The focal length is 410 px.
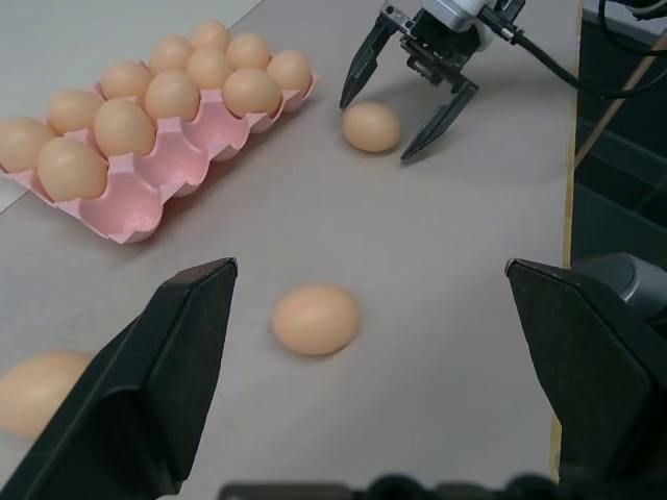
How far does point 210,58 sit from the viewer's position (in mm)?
327

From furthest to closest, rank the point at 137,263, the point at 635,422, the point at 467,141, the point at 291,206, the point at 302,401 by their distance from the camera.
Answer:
1. the point at 467,141
2. the point at 291,206
3. the point at 137,263
4. the point at 302,401
5. the point at 635,422

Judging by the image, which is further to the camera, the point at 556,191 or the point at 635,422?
the point at 556,191

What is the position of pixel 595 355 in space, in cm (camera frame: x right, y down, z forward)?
(4.6, 1.8, 7.1)

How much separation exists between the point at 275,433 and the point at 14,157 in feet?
0.80

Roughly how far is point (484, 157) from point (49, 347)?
339mm

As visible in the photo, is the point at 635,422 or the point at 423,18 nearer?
the point at 635,422

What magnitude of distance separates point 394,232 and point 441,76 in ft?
0.45

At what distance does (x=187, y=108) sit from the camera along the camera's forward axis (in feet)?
1.00

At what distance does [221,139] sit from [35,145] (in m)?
0.12

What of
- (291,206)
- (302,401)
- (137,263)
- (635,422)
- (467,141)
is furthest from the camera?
(467,141)

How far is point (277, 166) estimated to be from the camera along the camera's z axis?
0.33 meters

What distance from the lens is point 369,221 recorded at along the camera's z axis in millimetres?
296

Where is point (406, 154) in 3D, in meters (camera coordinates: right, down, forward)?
(0.058, -0.077, 0.325)

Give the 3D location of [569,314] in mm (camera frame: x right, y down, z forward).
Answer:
(45, 12, 78)

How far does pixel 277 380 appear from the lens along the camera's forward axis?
0.22 m

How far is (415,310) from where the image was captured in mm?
254

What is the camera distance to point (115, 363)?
0.203 feet

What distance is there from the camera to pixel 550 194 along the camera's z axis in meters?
0.33

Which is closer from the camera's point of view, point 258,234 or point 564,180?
point 258,234

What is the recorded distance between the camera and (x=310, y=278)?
0.26 meters

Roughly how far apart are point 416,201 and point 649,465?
0.26 metres

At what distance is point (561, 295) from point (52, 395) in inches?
8.17
